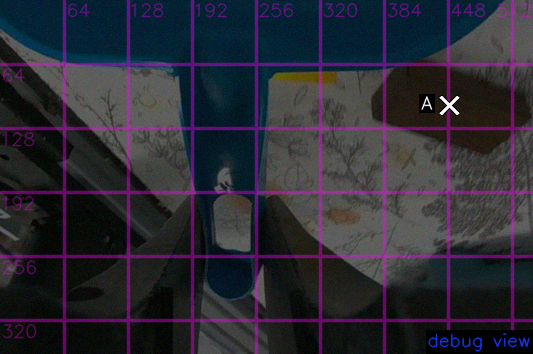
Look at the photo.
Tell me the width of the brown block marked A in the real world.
Roughly 0.03 meters
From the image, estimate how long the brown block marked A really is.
Roughly 0.06 meters
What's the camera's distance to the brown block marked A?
Roughly 0.20 meters
